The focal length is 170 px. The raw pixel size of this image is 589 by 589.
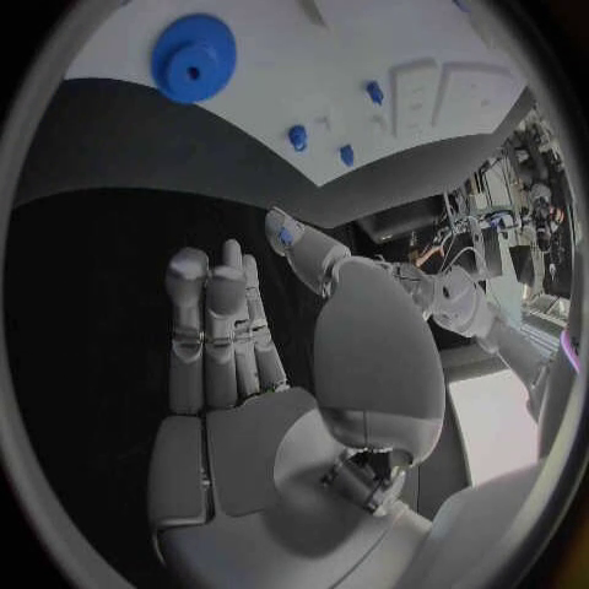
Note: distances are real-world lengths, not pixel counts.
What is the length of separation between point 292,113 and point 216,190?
170mm

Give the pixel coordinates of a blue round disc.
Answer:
(194, 55)

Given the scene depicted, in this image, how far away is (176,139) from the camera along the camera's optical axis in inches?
4.77

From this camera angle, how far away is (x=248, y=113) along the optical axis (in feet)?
0.409

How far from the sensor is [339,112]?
14.2 cm

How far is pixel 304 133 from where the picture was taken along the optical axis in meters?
0.158

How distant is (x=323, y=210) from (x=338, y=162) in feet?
0.863

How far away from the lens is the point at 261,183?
27.3 cm

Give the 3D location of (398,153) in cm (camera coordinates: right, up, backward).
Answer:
(20.6, 21.4, -23.2)

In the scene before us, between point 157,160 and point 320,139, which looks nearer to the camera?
point 157,160

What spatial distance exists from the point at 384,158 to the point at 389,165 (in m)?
0.040

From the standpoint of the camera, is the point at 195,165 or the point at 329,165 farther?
the point at 329,165

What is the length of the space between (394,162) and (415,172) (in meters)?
0.112

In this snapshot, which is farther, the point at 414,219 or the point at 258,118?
the point at 414,219

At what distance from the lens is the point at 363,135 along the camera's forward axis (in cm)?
18.2

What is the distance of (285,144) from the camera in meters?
0.184

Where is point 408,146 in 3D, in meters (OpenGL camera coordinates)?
(0.207, 0.207, -0.202)

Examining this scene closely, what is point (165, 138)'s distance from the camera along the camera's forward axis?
0.367 feet
